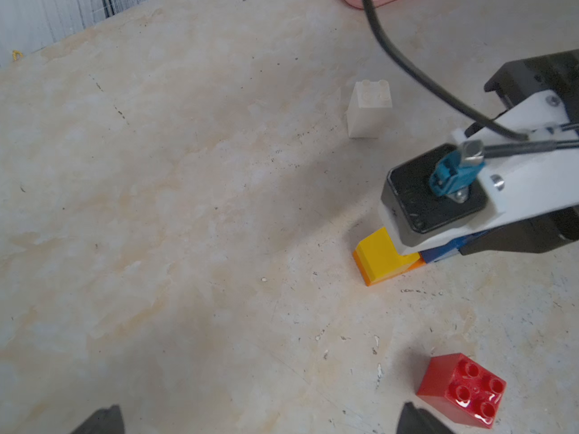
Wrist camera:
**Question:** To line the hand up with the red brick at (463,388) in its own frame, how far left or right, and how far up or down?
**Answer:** The sideways and vertical offset from the gripper's axis to the red brick at (463,388) is 0.138 m to the right and 0.078 m down.

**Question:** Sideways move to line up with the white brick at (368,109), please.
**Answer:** Laterally, the white brick at (368,109) lies away from the gripper tips by 0.110 m to the right.

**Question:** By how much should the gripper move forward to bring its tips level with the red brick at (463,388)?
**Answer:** Ignoring sideways offset, the red brick at (463,388) is ahead of the fingertips along the tool axis by 0.071 m.

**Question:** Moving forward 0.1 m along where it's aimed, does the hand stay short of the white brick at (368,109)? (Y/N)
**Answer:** Y.

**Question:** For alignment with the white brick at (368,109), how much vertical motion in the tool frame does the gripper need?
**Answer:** In gripper coordinates, the vertical delta from the gripper's pointing axis to the white brick at (368,109) is 0.066 m up.

